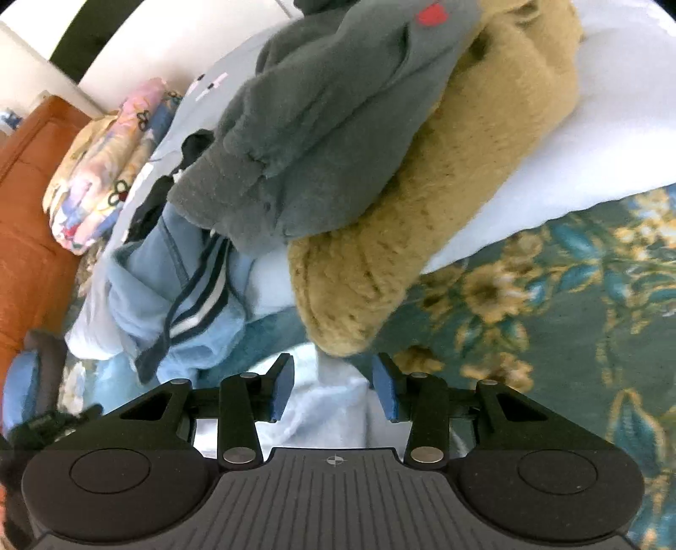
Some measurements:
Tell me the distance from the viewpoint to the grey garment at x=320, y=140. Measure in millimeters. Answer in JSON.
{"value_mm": 137}
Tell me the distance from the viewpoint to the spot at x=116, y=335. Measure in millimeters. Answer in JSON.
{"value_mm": 376}
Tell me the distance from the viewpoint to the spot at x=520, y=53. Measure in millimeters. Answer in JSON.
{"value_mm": 127}
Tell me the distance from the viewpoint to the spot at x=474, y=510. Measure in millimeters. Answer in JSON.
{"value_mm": 41}
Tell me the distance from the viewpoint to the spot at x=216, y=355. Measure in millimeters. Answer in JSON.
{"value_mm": 257}
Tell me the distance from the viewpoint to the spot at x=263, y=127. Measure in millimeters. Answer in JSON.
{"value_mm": 125}
